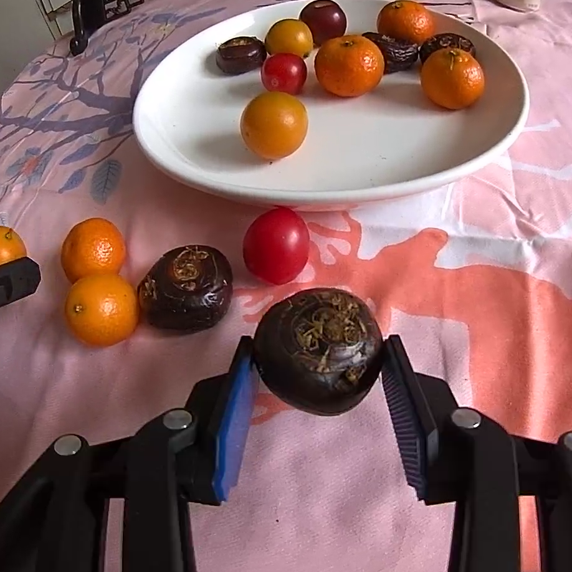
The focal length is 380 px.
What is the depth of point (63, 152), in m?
0.258
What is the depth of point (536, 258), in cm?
16.5
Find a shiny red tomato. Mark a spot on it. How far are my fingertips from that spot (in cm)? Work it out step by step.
Where the fingertips would meet: at (326, 356), depth ≈ 12.9 cm
Shiny red tomato: at (277, 245), depth ≈ 15.7 cm
Forward = object depth − fingertip depth = 15.7 − 12.9 = 2.8 cm
Right of the fingertips ≈ -2.0 cm
Down from the fingertips ≈ -3.8 cm
Straight-line distance = √(forward² + right² + down²) = √(2.8² + (-2.0)² + (-3.8)²) = 5.1 cm
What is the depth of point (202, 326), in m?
0.157
